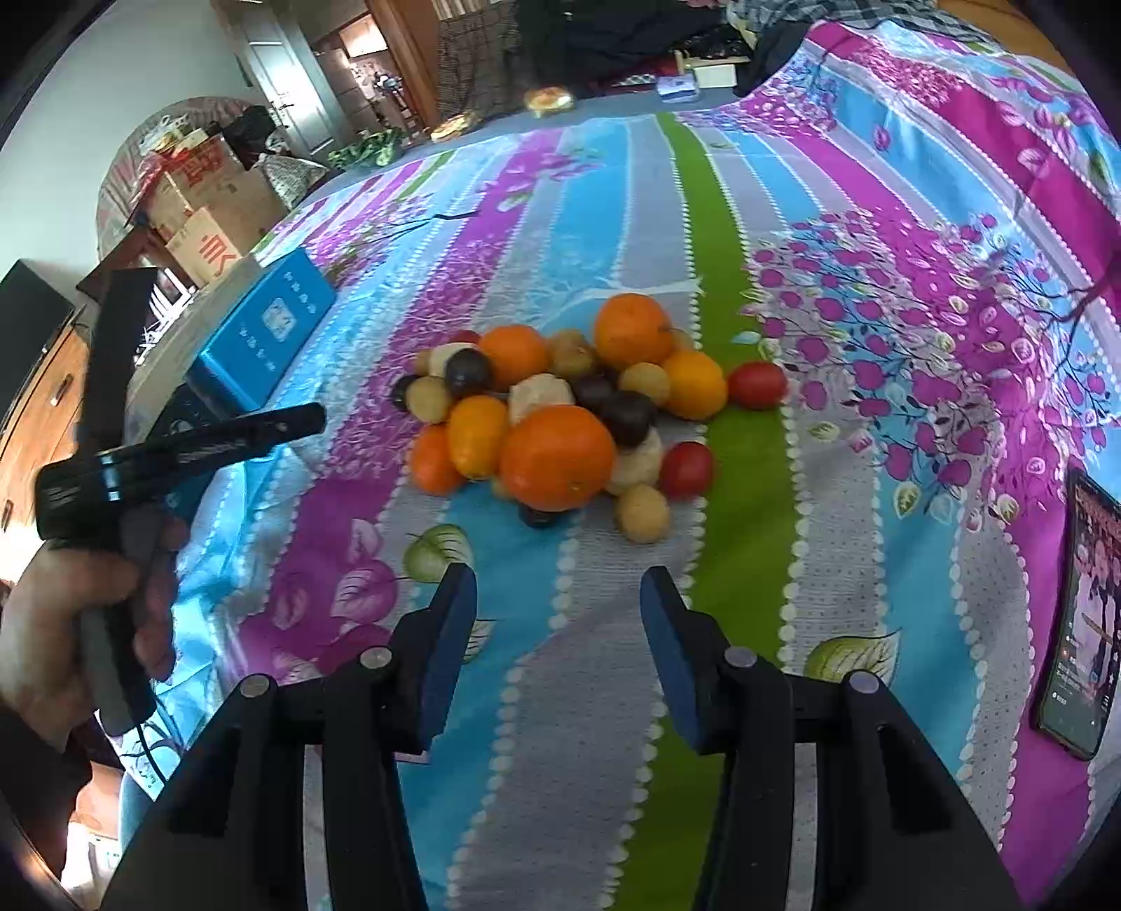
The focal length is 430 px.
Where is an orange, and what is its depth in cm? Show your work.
Position in the image: (558, 457)
Endpoints: (513, 496), (600, 422)
Span in pixels = sqrt((600 - 513)**2 + (496 - 422)**2) = 114 px
Physical span ~ 4.6 cm
Distance = focal length * physical span / span in pixels = 430 * 4.6 / 114 = 17.4 cm
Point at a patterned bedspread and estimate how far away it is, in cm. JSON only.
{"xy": [912, 558], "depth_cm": 14.0}
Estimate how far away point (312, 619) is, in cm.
20.5
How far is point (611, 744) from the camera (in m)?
0.139
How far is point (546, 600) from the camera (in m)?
0.183
